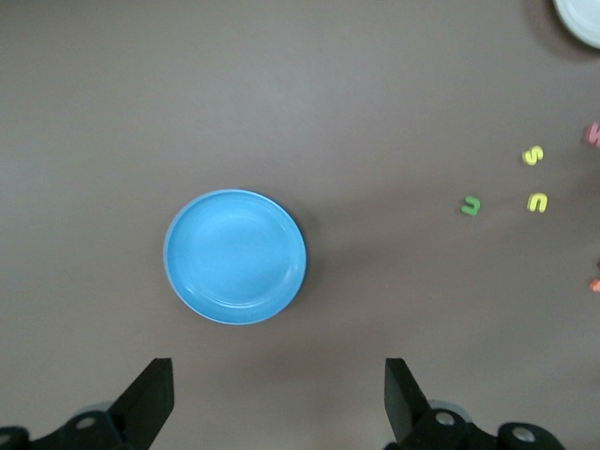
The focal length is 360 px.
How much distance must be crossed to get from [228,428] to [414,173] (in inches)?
19.85

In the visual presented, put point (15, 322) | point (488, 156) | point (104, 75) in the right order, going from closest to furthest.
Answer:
point (104, 75) → point (488, 156) → point (15, 322)

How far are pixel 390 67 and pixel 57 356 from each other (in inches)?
25.68

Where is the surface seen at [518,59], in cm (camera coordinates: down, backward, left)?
(-22.8, -48.4, -29.0)

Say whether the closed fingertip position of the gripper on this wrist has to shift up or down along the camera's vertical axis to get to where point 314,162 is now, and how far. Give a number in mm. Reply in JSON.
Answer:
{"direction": "up", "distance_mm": 155}

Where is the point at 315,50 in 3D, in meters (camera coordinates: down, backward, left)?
(-0.235, -0.474, -0.016)

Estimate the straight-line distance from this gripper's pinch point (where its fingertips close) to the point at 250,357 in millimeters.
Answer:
435

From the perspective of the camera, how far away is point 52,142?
1.608 ft

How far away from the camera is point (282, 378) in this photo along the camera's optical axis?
0.580 meters

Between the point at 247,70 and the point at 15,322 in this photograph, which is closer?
the point at 247,70

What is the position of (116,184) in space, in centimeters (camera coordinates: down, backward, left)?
(-6.3, -50.5, 26.0)

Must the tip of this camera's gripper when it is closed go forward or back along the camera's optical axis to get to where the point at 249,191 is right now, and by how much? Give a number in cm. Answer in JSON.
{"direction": "forward", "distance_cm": 33.3}

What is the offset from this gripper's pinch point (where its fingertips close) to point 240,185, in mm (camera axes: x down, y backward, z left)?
(-124, -346, 77)

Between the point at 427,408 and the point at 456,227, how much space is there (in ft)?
1.512

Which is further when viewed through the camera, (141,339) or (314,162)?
(141,339)

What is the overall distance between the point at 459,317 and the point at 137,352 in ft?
1.662

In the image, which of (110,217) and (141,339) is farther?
(141,339)

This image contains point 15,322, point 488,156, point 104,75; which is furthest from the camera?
point 15,322

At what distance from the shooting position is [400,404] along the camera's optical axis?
4.90 inches

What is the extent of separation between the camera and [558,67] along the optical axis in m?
0.487

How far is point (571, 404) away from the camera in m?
0.606

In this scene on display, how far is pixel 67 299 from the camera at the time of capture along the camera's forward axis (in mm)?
540

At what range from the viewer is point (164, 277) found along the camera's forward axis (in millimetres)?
537

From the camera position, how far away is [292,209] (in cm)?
52.0

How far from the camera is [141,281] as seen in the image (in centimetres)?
53.7

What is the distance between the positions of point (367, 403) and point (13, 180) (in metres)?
0.627

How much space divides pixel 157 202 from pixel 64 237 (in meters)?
0.147
